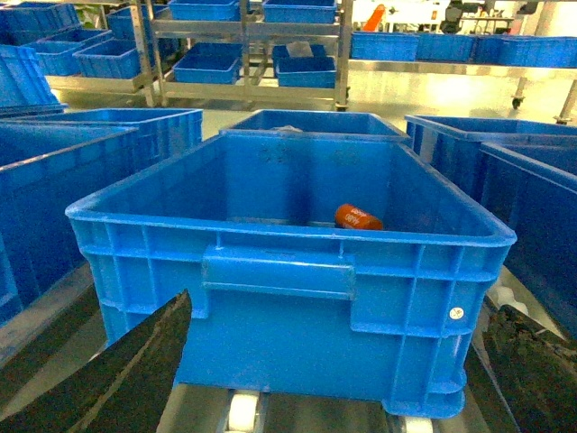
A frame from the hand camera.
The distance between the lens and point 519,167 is 20.0 in.
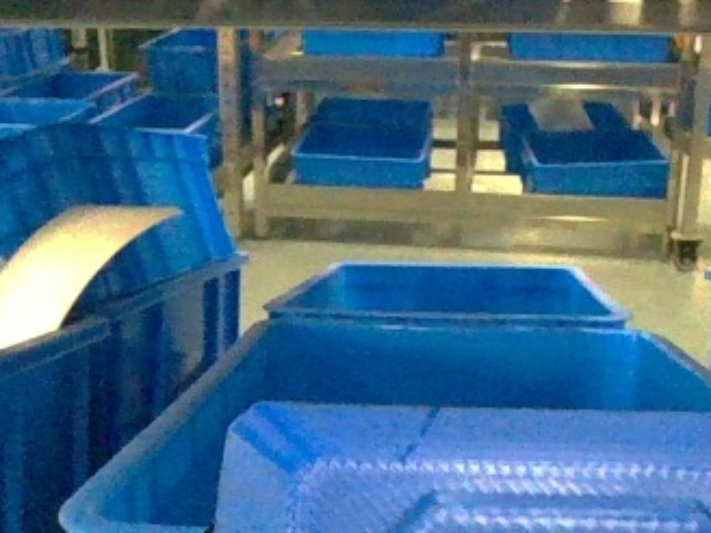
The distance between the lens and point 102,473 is 14.2 in.
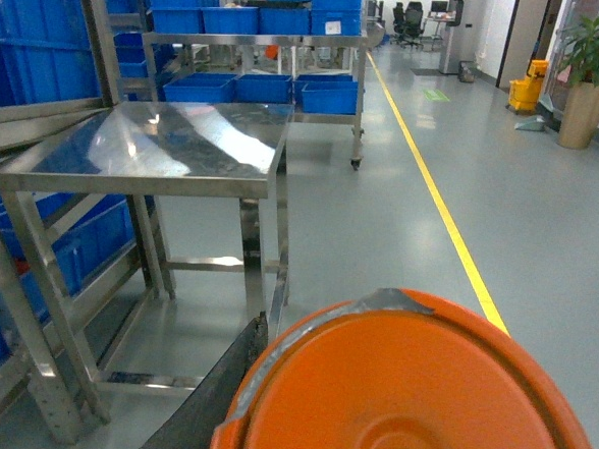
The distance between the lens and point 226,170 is 31.5 in.
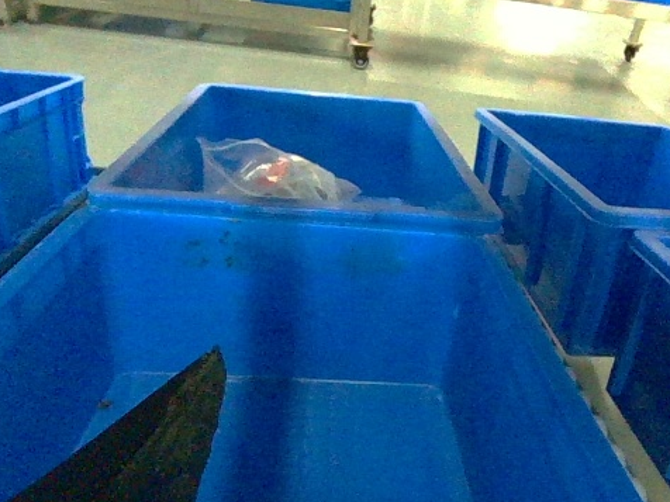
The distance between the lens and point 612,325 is 21.0 in.
